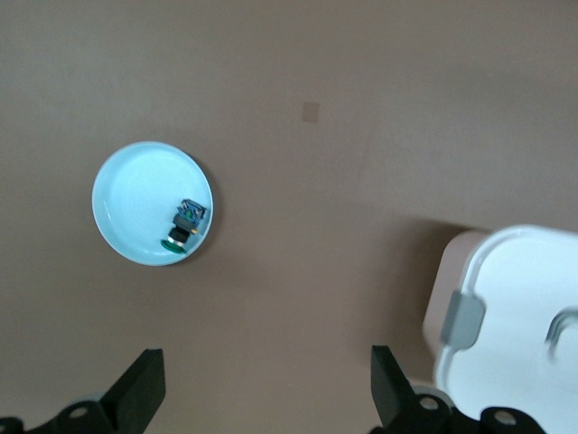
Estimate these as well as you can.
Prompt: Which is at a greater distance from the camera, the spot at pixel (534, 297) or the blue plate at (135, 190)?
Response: It would be the blue plate at (135, 190).

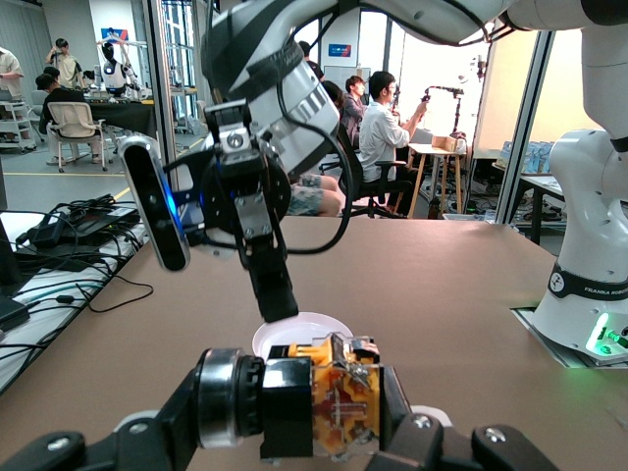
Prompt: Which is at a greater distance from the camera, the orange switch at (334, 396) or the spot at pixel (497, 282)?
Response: It would be the spot at pixel (497, 282).

